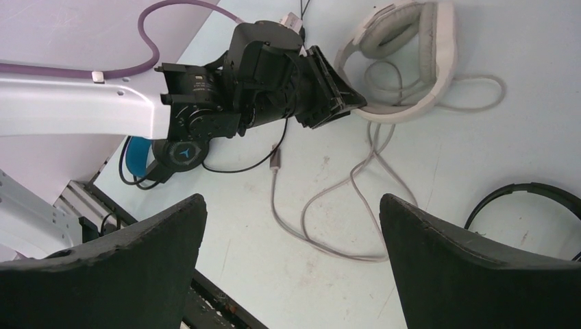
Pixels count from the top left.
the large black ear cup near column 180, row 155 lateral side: Left.
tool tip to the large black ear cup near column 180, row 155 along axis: 269 millimeters.
